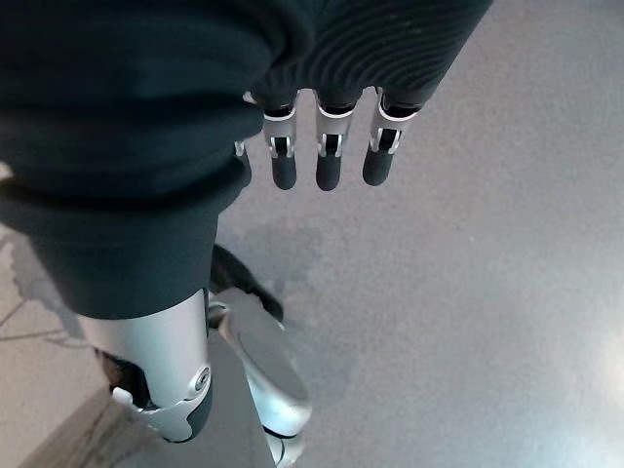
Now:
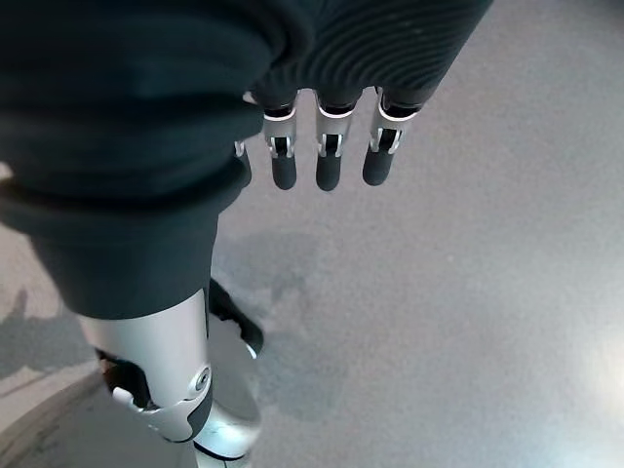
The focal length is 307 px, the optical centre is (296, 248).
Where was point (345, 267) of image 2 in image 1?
[364, 246]
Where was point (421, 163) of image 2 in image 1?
[443, 142]
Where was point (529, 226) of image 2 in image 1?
[552, 207]
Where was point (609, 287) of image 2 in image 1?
out of view
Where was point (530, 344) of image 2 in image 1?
[549, 326]
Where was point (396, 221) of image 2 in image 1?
[416, 201]
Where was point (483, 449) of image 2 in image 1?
[498, 428]
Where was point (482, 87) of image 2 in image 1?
[507, 64]
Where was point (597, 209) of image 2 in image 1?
[621, 191]
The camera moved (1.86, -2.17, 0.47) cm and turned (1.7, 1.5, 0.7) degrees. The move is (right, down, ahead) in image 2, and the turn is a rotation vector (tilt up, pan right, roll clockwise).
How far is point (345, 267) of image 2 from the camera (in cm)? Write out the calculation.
Same point in image 1: (364, 246)
Lens distortion: small
Without the rotation = (364, 246) rotated by (-1.7, -1.5, -0.7) degrees = (356, 254)
Shift in y = 254 - 267 = -13 px
Pixels from centre = 254 - 248 = 6 px
Depth = (focal length * move down - pixels from centre * move ahead) / shift = (307 * (-2.17) - 6 * 0.47) / (-13) = (-666.19 - 2.82) / (-13) = -669.01 / (-13) = 51.5 cm
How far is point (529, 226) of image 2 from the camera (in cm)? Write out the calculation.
Same point in image 1: (552, 207)
Lens distortion: small
Without the rotation = (552, 207) rotated by (-1.7, -1.5, -0.7) degrees = (537, 214)
Shift in y = 214 - 226 = -12 px
Pixels from centre = 214 - 248 = -34 px
Depth = (focal length * move down - pixels from centre * move ahead) / shift = (307 * (-2.17) - (-34) * 0.47) / (-12) = (-666.19 - (-15.98)) / (-12) = -650.21 / (-12) = 54.2 cm
